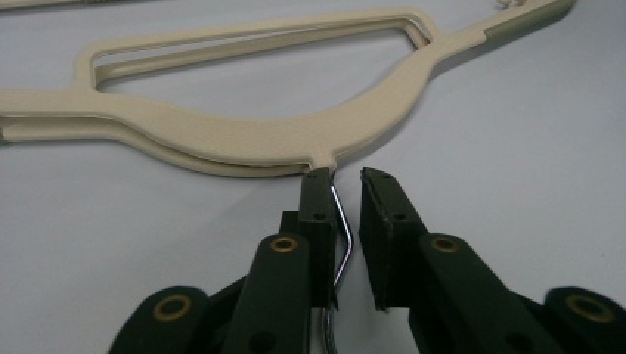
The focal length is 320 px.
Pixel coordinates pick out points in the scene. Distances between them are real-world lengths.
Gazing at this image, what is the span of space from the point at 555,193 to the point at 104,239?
0.163 meters

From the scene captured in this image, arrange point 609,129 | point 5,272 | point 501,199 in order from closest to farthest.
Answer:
point 5,272, point 501,199, point 609,129

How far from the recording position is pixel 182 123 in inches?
4.46

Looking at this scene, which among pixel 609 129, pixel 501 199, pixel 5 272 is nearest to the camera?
pixel 5 272

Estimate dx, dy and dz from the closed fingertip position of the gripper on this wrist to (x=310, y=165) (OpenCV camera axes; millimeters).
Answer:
(-11, -11, 1)

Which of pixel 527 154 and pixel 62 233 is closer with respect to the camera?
pixel 62 233

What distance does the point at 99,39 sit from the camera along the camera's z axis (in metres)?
0.142

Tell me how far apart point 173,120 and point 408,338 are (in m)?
0.105

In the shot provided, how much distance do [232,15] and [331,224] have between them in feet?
0.427

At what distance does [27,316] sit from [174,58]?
104 mm

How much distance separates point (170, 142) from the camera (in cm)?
11.0

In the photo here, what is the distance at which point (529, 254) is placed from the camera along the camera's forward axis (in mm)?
111

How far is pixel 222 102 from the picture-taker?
13.1cm

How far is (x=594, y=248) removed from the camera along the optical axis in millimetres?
114

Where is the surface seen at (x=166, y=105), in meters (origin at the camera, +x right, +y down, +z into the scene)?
(-0.053, -0.026, 0.115)

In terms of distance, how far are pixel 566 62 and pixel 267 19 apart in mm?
152

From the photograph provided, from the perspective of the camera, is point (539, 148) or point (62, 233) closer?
point (62, 233)

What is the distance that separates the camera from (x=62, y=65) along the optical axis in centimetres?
13.3

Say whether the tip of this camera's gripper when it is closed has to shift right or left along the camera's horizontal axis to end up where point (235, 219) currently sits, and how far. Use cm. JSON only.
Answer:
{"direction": "left", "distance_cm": 3.6}

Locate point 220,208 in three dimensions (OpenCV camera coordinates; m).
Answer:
(-0.032, 0.011, 0.109)

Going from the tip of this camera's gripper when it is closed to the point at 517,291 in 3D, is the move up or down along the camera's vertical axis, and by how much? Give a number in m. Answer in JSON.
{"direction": "down", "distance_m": 0.029}

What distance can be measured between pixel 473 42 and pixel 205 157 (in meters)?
0.137

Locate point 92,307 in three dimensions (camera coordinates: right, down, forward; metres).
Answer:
(-0.064, 0.038, 0.091)

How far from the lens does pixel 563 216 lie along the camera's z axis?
0.390 feet

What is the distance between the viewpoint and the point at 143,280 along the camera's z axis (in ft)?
0.315

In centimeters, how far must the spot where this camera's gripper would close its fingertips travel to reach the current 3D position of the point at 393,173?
2.4

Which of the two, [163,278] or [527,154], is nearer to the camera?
[163,278]
